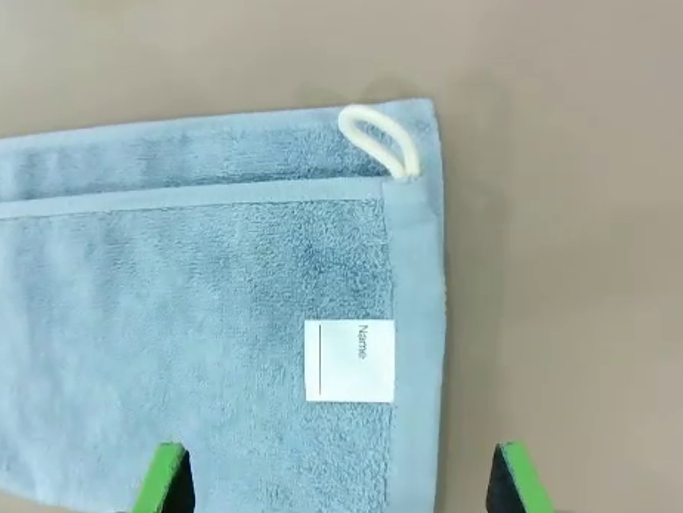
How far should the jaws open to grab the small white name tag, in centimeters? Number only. 3.5
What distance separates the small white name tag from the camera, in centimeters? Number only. 20.7
